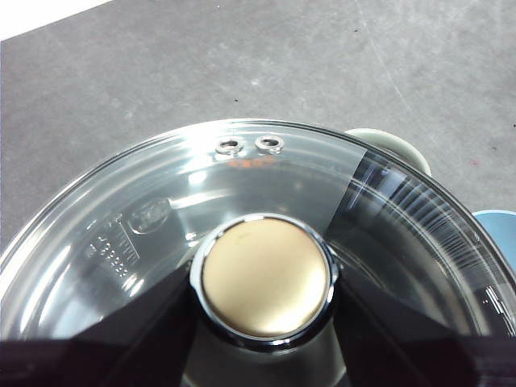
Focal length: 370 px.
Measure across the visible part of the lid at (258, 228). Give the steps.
Real size ≈ 21.9 cm
Opposite edges: (22, 231), (479, 226)
Size in pixels = √((479 − 22)² + (231 − 226)²) = 457 px
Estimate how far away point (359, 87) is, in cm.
45.9
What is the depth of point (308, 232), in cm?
11.0
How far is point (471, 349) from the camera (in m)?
0.055
